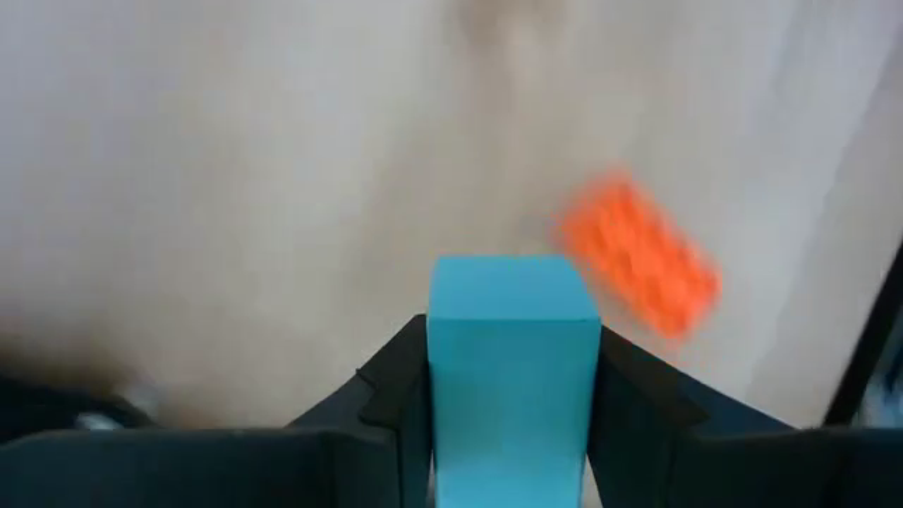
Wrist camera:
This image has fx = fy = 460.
(1) Could you work out how the orange block at (638, 257) must move to reach the teal block at (510, 332), in terms of the camera's left/right, up/down and forward/back? [mm] Use signs: + is right and down and forward. Return JSON.
Solution: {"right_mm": -63, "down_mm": 13, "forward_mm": -102}
(2) Quick one: the orange block at (638, 257) wider than 20 mm? Return JSON.
Solution: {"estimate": true}
